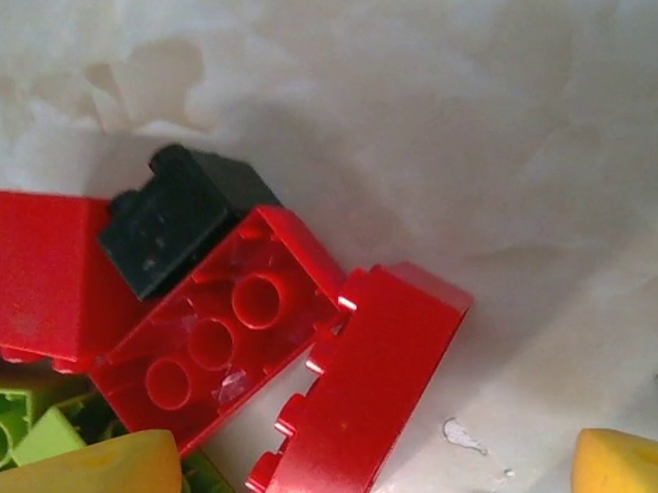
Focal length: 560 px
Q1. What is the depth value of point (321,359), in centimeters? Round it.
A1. 12

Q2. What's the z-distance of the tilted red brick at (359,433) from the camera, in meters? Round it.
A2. 0.11

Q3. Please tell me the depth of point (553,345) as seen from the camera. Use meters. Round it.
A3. 0.13

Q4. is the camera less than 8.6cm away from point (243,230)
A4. Nope

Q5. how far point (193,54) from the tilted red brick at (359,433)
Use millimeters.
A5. 112

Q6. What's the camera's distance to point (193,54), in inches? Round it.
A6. 6

